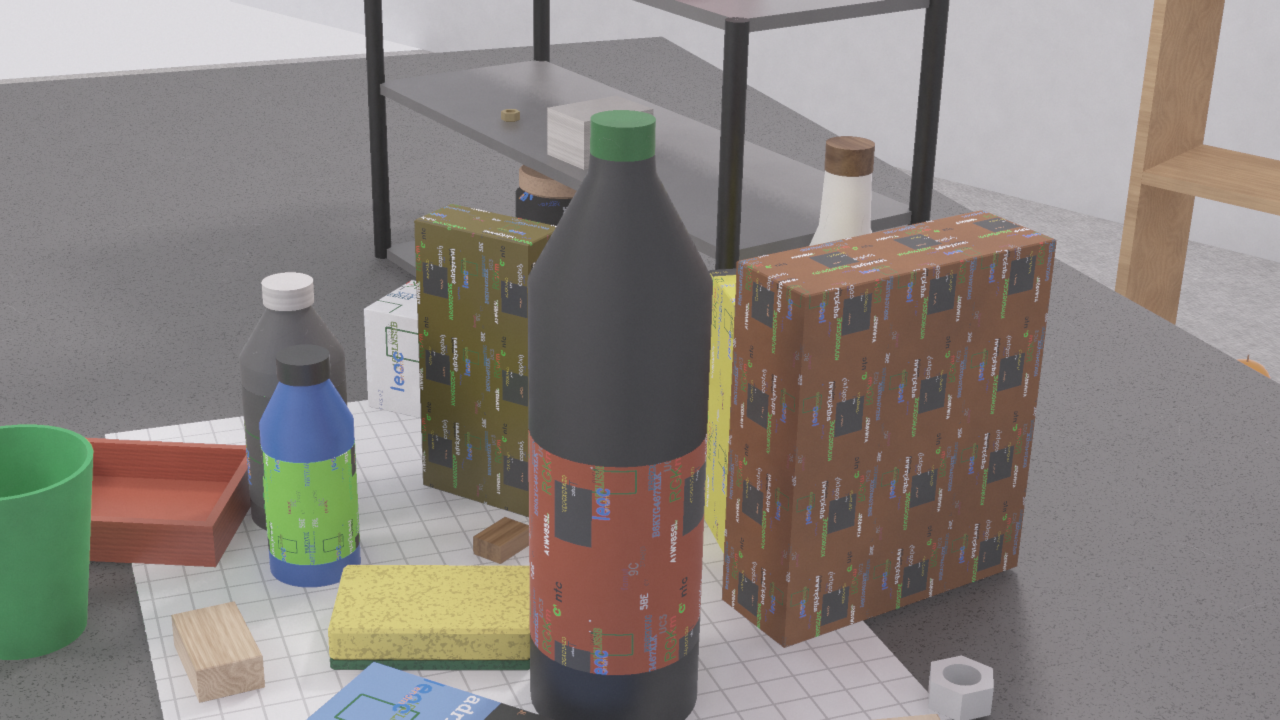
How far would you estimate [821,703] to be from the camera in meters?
0.913

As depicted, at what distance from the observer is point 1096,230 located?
4024mm

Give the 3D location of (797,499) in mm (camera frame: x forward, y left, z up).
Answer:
(925, -84, -74)

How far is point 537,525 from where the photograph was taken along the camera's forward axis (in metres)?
0.856

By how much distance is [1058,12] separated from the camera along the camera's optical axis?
4029 mm

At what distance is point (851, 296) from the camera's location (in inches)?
35.22

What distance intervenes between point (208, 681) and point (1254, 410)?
2.550ft

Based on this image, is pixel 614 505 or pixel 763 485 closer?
pixel 614 505

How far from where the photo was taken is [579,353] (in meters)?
0.798

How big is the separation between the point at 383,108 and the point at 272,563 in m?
0.559

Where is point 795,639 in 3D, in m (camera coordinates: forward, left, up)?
(0.962, -0.086, -0.154)

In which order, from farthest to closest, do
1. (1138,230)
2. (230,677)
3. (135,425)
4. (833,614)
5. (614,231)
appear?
(1138,230) > (135,425) > (833,614) > (230,677) > (614,231)

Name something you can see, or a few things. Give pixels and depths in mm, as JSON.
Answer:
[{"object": "nut", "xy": [960, 688], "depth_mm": 898}, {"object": "block", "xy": [501, 540], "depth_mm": 1041}]

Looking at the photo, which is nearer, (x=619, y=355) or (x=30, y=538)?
(x=619, y=355)

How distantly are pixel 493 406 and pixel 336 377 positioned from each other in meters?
0.098

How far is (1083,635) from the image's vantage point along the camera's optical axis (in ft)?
3.230

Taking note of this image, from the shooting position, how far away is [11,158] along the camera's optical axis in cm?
177.8

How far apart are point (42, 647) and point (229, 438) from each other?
26.9 cm
